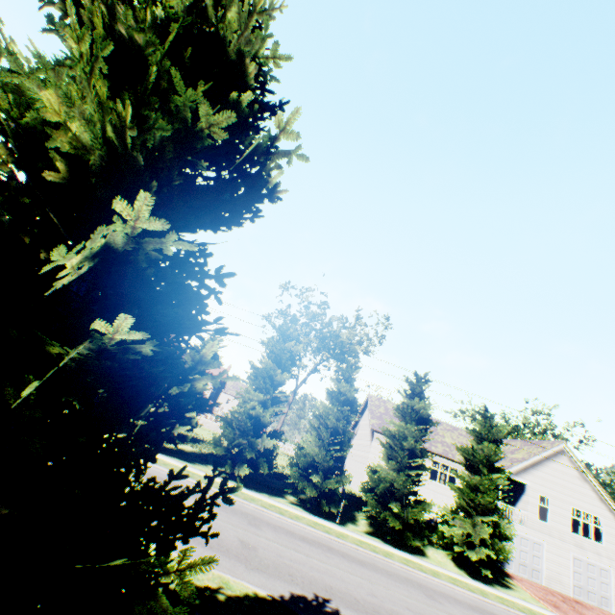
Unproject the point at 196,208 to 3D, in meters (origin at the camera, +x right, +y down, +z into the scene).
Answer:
(-1.54, -1.38, 4.28)

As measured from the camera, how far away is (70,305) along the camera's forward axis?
138 inches

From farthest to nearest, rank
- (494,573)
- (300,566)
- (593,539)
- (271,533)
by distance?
(593,539) → (494,573) → (271,533) → (300,566)

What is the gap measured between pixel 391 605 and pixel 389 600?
0.49 meters

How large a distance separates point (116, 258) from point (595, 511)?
130 feet

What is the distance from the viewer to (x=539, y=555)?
24.7 metres

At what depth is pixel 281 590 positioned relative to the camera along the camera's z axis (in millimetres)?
8562

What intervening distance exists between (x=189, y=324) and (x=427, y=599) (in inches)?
623

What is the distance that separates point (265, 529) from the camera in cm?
1325

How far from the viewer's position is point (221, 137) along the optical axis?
10.2ft

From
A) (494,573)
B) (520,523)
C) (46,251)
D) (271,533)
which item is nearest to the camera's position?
(46,251)

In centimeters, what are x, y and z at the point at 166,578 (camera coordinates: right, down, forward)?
(-120, 231, 262)

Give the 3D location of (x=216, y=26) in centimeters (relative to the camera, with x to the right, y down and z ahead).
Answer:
(-111, -342, 375)

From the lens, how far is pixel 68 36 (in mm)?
2396

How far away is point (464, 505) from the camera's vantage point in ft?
69.9

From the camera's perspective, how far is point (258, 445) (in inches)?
783

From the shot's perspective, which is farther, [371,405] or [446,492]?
[371,405]

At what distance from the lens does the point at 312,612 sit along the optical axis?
806 cm

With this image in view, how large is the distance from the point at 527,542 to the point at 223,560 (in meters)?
28.3

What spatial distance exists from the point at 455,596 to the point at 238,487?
57.3ft

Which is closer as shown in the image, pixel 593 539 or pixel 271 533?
pixel 271 533

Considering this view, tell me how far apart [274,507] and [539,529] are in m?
23.6

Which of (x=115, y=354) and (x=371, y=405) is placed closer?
(x=115, y=354)
